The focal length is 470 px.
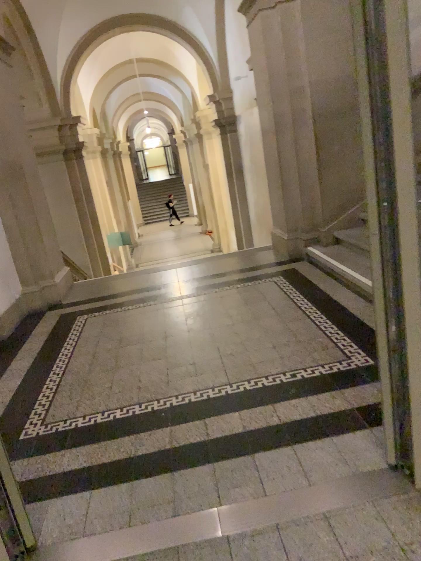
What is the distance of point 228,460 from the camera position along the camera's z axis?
229 centimetres

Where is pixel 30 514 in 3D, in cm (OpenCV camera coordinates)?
(-82, 110, 213)

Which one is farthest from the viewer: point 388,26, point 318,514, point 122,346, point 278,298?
point 278,298

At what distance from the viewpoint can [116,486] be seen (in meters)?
2.24

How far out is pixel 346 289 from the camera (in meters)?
4.26

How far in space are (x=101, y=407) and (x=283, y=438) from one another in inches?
48.7

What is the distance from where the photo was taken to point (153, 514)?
203 centimetres

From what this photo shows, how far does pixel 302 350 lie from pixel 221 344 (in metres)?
0.66

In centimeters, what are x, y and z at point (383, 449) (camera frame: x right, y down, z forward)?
(78, 78, 208)

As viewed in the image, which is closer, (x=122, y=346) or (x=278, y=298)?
(x=122, y=346)

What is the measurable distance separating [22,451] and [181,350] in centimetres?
138

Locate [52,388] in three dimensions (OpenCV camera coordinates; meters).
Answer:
(-1.14, 0.82, 3.38)

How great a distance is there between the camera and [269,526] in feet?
6.10

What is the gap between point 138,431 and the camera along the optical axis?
2666 millimetres

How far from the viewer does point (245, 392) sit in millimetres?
2895

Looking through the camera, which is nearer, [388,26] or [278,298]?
[388,26]

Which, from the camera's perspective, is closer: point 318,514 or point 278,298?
point 318,514

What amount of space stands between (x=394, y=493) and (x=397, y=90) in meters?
1.56

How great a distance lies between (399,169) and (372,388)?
1547 mm

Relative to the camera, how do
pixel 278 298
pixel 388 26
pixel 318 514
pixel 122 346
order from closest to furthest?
pixel 388 26
pixel 318 514
pixel 122 346
pixel 278 298

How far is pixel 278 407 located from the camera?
2666mm

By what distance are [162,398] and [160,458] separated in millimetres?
604

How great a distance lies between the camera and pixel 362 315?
3.67 m
